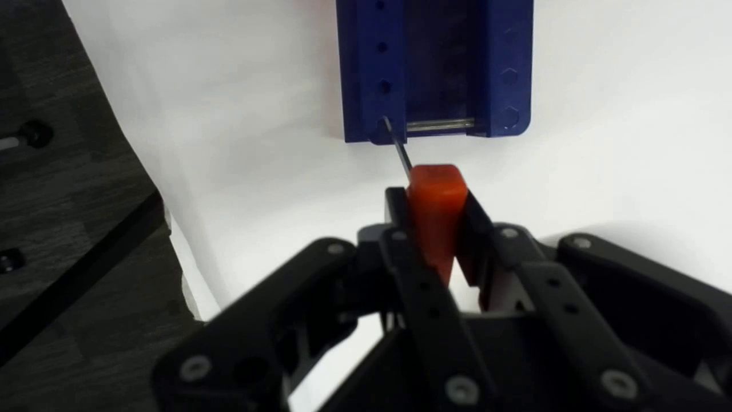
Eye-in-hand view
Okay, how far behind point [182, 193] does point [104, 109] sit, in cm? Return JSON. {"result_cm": 87}
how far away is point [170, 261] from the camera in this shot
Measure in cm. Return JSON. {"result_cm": 131}
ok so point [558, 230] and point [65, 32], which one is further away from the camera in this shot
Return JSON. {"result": "point [65, 32]"}
